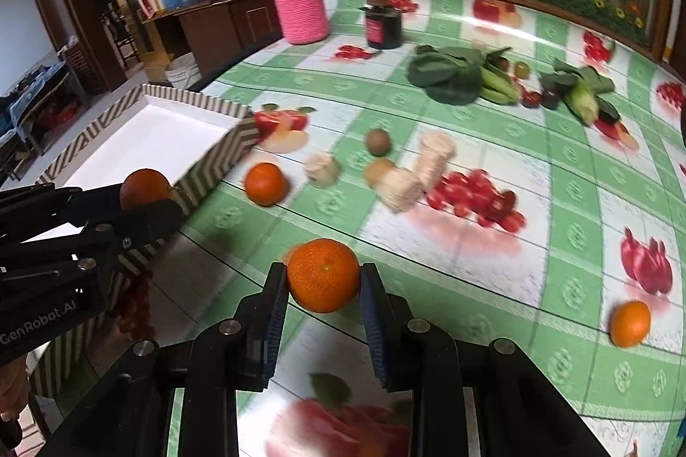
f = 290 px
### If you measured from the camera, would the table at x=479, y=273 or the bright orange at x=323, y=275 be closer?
The bright orange is closer to the camera.

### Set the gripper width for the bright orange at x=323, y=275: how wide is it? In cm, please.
About 2.8 cm across.

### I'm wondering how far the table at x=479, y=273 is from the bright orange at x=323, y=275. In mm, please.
That's roughly 116 mm.

